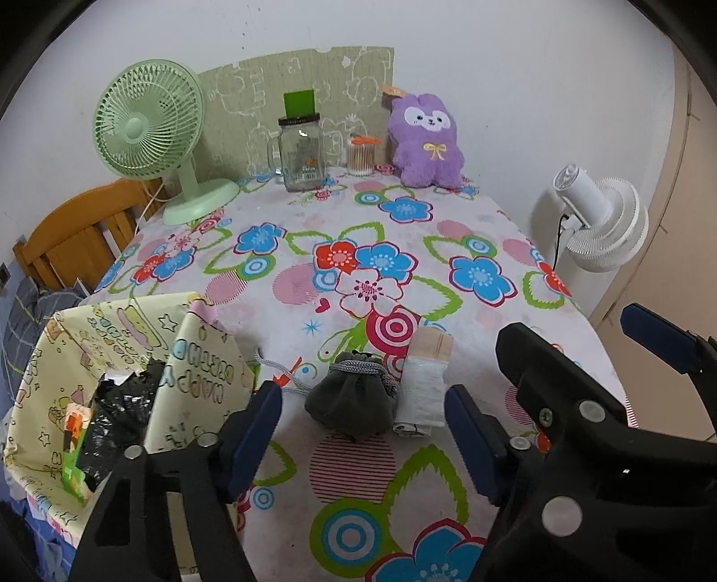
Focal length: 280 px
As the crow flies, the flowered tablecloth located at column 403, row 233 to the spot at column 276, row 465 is 30.2 cm.
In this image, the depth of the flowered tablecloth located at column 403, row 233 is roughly 34.8 cm.
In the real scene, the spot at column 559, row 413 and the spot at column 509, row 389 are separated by 16.9 cm, point to point.
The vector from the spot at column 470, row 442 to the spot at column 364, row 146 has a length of 51.5 cm.
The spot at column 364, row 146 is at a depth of 45.0 cm.
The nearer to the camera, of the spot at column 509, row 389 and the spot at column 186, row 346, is the spot at column 186, row 346.
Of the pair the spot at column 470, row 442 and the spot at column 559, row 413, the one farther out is the spot at column 470, row 442.
